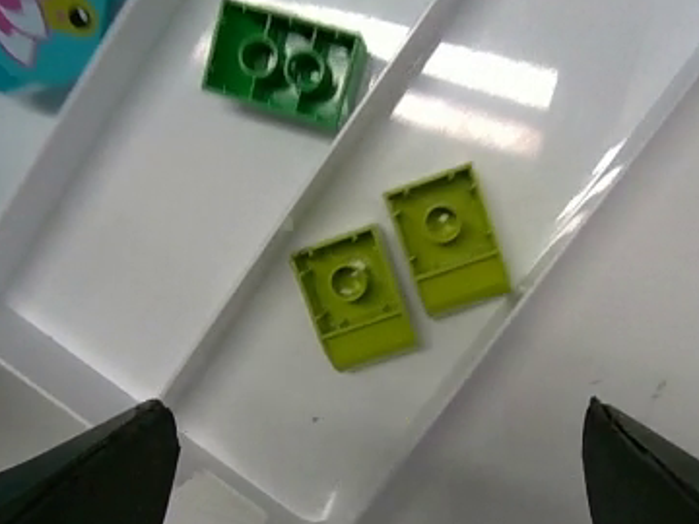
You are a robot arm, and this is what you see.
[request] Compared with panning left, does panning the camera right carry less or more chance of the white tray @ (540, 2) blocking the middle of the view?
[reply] more
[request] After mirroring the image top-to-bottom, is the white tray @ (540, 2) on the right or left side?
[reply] right
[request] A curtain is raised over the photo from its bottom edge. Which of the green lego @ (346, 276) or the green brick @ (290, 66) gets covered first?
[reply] the green lego
